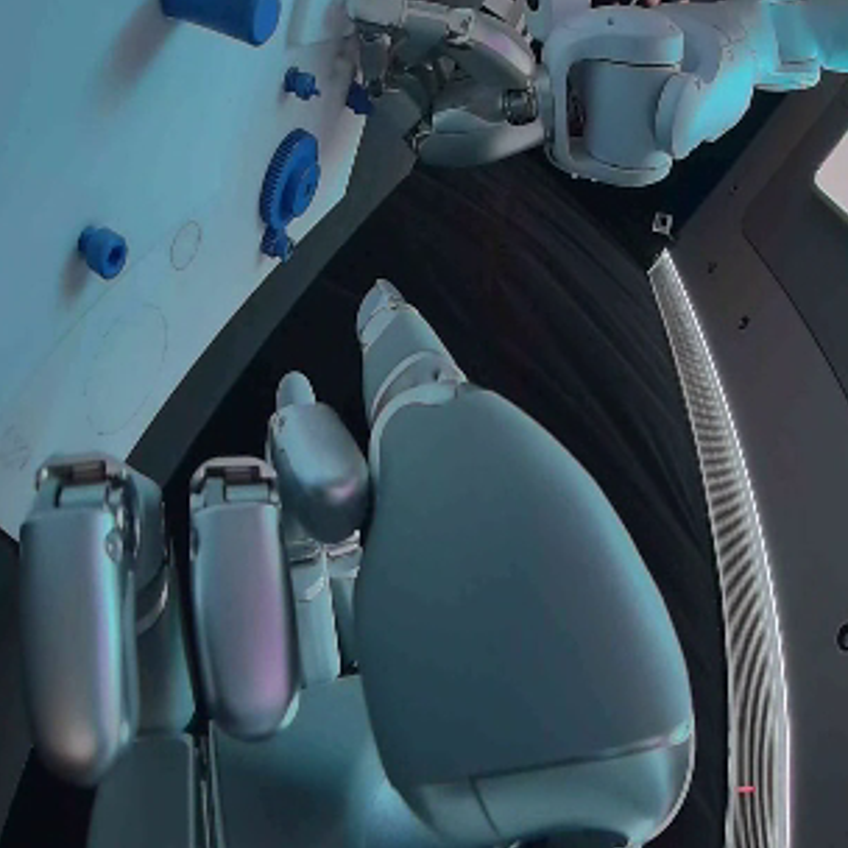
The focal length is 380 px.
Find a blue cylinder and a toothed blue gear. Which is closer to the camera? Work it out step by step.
Blue cylinder: pixel (104, 255), depth ~ 9.5 cm
Toothed blue gear: pixel (291, 179), depth ~ 23.1 cm
Comparison: 9.5 < 23.1
Answer: blue cylinder
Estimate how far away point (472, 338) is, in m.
1.01
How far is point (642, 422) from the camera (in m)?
1.37
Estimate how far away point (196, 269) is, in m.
0.20
